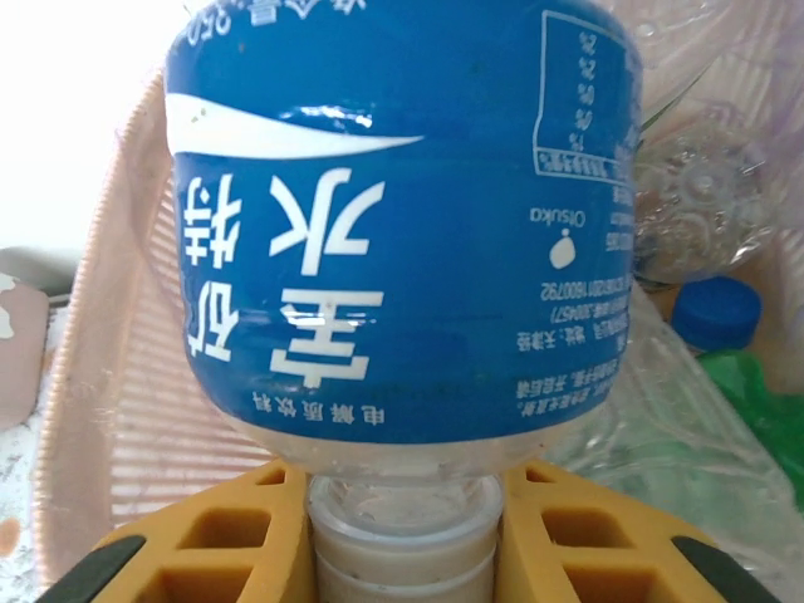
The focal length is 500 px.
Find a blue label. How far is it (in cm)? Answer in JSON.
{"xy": [402, 212], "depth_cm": 4.6}
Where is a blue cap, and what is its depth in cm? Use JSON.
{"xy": [716, 310], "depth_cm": 18.9}
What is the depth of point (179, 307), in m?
0.203
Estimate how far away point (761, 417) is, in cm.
16.0
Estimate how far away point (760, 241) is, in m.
0.175
